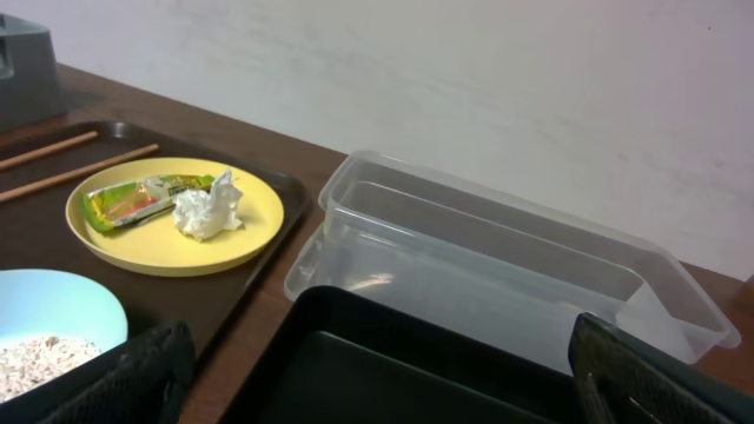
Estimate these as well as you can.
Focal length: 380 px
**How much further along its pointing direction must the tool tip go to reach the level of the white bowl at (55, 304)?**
Something like 112 millimetres.

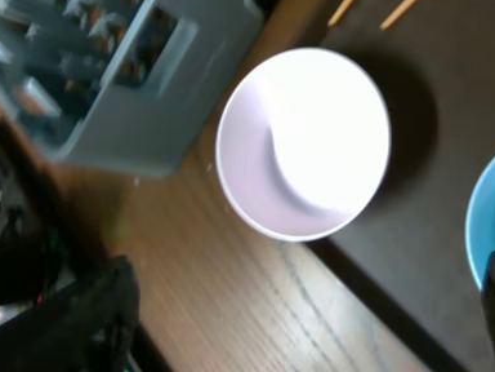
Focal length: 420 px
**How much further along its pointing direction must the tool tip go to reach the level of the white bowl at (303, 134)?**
Something like 205 millimetres.

